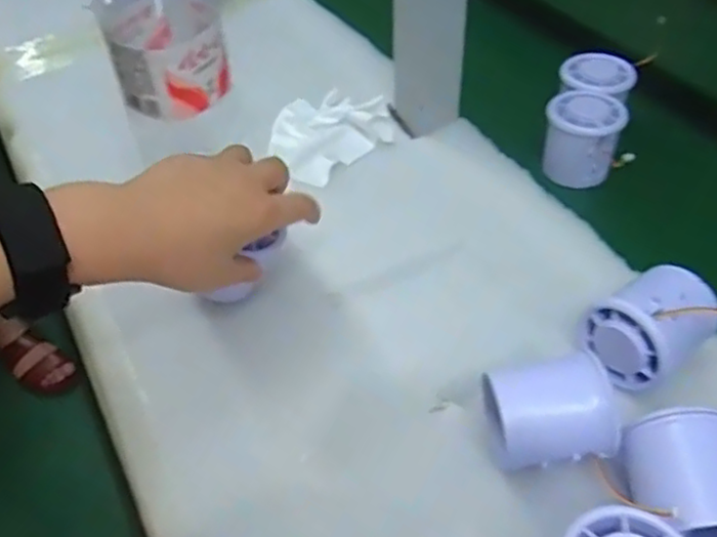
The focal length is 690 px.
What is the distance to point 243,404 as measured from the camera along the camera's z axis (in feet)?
1.30

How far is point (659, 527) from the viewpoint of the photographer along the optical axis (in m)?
0.28

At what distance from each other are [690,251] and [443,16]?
667 mm

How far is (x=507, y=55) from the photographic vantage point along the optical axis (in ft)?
2.58

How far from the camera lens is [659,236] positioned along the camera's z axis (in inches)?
40.07

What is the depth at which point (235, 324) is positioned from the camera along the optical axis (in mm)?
431

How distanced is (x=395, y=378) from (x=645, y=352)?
138 mm

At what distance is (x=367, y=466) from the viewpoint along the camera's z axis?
36.8 centimetres

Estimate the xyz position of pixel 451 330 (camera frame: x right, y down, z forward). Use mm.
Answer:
(57, 38, 426)

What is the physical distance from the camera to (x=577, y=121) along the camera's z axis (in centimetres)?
50.7

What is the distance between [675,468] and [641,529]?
0.04 m

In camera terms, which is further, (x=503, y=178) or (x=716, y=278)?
(x=716, y=278)

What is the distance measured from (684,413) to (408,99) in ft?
1.09

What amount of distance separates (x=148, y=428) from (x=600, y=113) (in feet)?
1.26

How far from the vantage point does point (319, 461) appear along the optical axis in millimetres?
372

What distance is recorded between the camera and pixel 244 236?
356mm

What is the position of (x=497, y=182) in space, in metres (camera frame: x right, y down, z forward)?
(0.105, -0.065, 0.522)

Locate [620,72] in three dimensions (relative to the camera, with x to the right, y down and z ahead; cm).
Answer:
(21.1, -15.8, 55.4)

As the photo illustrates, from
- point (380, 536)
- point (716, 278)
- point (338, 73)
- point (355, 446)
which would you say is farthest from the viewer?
point (716, 278)

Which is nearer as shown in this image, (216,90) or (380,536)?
(380,536)

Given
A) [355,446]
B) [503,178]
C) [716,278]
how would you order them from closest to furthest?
[355,446]
[503,178]
[716,278]

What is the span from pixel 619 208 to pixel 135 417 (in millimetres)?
838

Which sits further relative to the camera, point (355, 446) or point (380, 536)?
point (355, 446)
